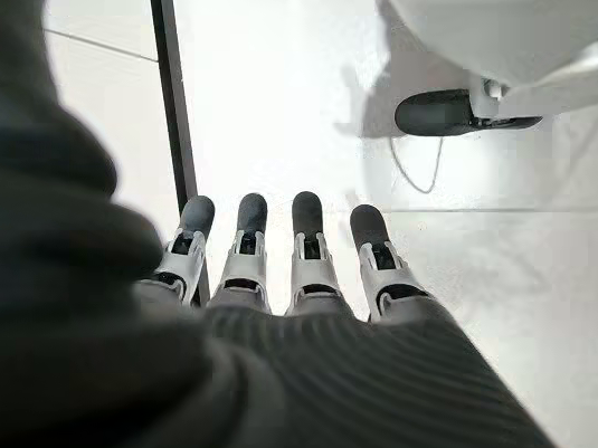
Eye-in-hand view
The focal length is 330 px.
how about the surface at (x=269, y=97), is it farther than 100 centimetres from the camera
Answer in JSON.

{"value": false}

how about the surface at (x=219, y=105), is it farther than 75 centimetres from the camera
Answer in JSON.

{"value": false}

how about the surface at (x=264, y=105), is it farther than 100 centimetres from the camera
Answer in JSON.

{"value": false}

